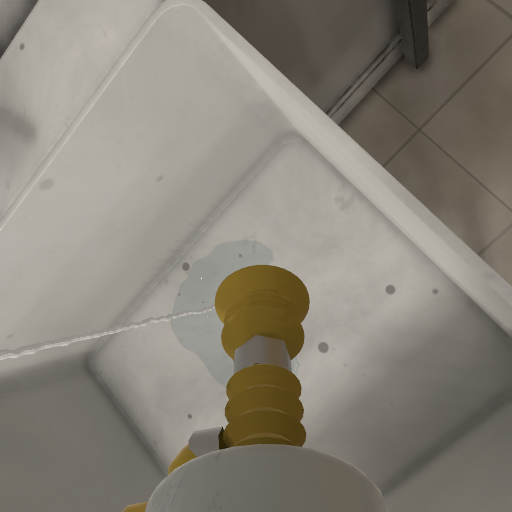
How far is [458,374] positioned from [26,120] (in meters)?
0.55

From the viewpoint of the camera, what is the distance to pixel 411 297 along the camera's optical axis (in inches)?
23.61

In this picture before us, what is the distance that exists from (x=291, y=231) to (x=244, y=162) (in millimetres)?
115

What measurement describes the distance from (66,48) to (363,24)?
26.67 inches

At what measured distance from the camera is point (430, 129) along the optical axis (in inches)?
43.57

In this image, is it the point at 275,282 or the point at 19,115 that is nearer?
the point at 275,282

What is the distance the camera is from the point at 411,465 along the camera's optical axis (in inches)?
23.60

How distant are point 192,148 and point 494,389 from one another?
18.02 inches

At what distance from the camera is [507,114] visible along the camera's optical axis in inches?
41.28

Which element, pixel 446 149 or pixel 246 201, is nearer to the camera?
pixel 246 201

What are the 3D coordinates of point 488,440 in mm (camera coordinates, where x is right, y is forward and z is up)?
(252, 512, -200)

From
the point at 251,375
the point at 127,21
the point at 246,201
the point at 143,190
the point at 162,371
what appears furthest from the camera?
the point at 162,371

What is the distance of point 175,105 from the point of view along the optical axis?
0.47 meters

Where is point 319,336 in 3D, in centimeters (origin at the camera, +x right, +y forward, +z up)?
(8.7, 64.3, -11.0)

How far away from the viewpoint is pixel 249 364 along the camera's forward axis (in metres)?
0.10

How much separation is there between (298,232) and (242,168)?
118mm

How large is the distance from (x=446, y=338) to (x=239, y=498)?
57.9cm

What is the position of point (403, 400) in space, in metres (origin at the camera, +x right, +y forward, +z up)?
(0.189, 0.603, -0.185)

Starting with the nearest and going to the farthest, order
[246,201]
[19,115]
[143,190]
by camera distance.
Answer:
[19,115]
[143,190]
[246,201]

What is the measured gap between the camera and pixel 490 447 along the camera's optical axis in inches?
19.52

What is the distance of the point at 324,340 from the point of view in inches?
25.21

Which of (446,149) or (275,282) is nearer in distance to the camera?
(275,282)

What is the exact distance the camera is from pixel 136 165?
0.50 meters
